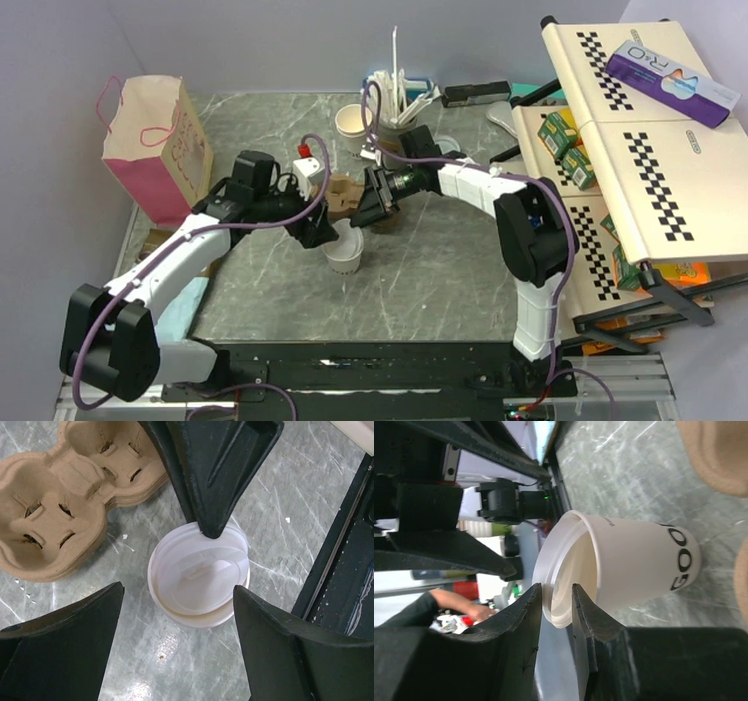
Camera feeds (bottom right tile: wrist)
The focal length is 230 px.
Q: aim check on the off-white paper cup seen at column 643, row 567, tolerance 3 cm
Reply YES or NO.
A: NO
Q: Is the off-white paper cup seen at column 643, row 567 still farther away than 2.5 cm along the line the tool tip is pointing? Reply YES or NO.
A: NO
